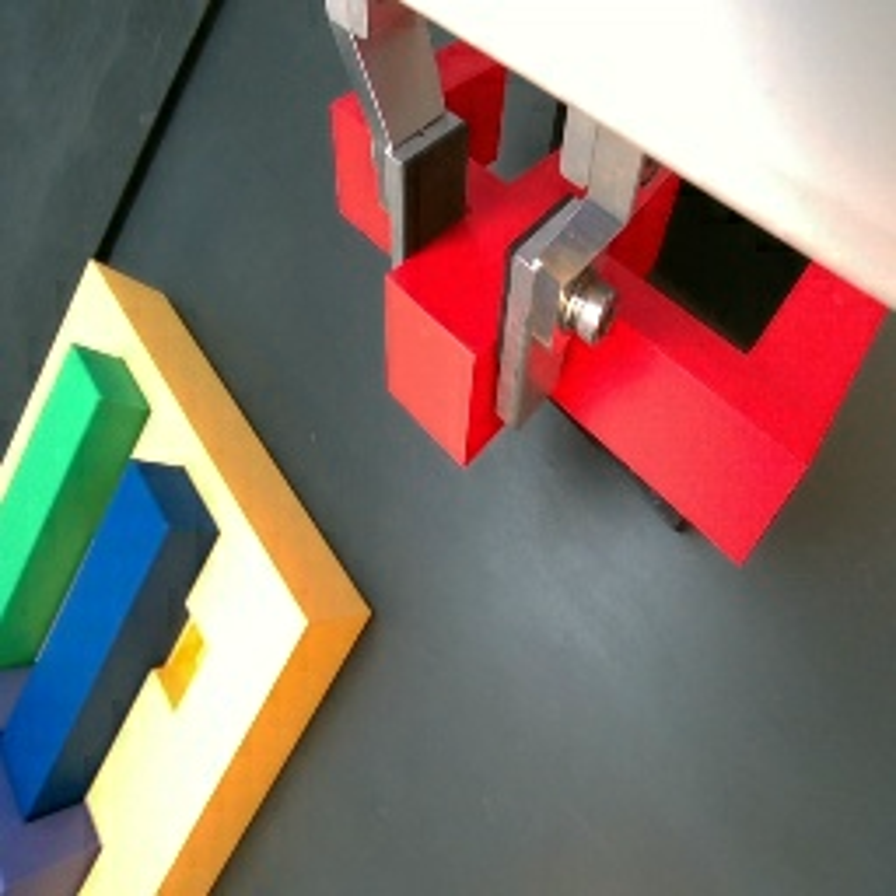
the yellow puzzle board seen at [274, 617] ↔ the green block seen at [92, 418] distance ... 12.3 centimeters
